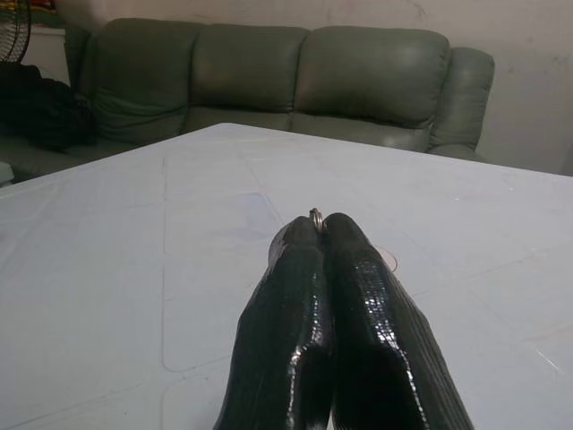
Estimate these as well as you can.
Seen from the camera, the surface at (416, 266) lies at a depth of 0.297 m.
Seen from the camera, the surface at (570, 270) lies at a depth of 0.308 m.
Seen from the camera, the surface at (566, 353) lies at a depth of 0.220 m.
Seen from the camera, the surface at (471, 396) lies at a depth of 0.187 m.
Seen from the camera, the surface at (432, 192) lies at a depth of 0.459 m.
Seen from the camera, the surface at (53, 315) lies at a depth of 0.219 m.
